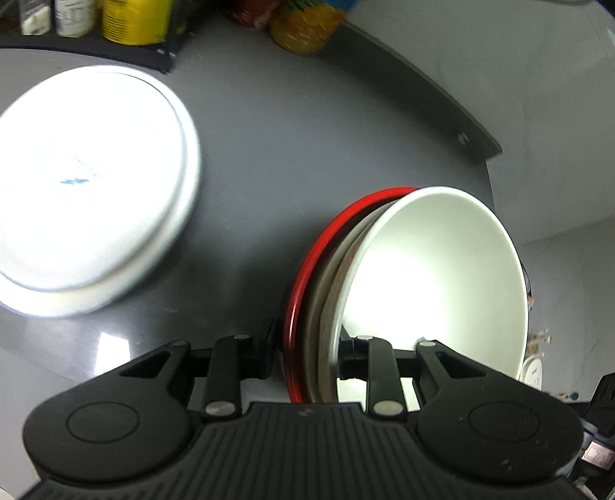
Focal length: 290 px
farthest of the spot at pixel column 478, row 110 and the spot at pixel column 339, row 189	The spot at pixel column 478, row 110.
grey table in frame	Yes.
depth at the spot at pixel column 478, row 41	28 cm.
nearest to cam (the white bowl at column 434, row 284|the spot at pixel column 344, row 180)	The white bowl at column 434, row 284.
